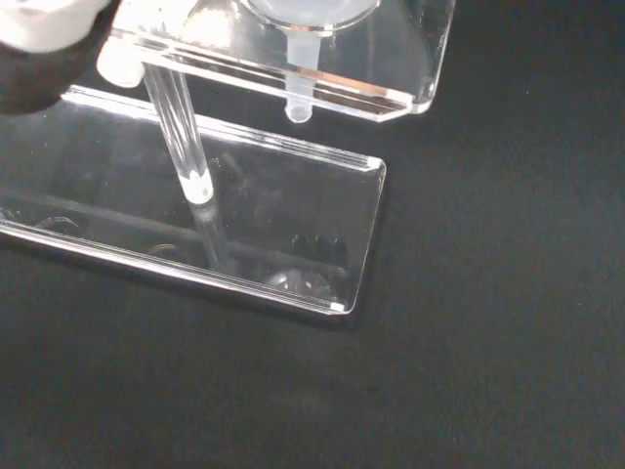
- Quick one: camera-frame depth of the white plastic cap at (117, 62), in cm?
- 18.7 cm
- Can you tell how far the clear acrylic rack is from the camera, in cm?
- 33.6 cm
